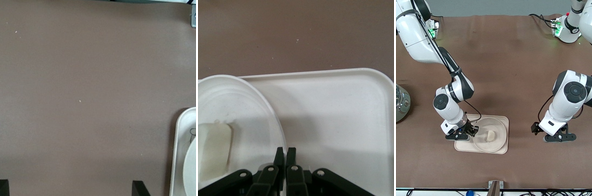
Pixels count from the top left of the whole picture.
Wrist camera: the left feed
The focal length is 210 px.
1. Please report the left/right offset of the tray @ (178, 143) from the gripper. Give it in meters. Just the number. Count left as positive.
-0.170
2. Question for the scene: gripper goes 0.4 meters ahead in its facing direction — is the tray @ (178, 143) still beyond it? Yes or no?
No.
